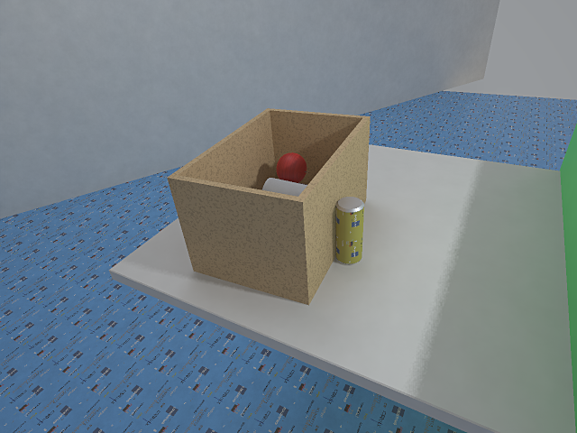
Prompt: Estimate depth: the spot at (325, 114). Answer in cm.
Response: 87.6

Prompt: Taking 90 centimetres as the threshold, is the spot at (507, 338) beyond it from the camera? Write 1 for yes and 0 for no.
Response: 0

Prompt: How far from the camera would you say the can near (349, 229) is, in cm?
Response: 71.4

Prompt: If I'm looking through this camera, how far away is the spot at (201, 245), in cm?
Response: 72.7

Prompt: What is the distance between the camera and the spot at (332, 237), in cm?
Response: 74.2

